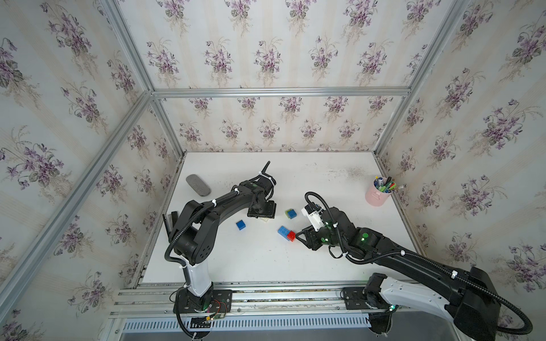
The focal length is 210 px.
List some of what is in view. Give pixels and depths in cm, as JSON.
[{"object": "dark blue square lego brick", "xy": [292, 213], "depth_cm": 93.1}, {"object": "aluminium enclosure frame", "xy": [52, 234], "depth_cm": 50.4}, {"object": "pink pen cup", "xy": [374, 197], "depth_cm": 94.7}, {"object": "pens in cup", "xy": [382, 183], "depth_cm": 96.4}, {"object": "black stapler", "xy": [171, 220], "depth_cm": 91.4}]
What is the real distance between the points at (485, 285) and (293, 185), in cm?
75.7
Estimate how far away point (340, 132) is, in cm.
117.6
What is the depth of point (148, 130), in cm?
93.2
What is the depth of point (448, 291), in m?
0.436
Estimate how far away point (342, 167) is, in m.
1.153
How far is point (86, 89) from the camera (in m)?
0.642
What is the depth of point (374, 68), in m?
0.921
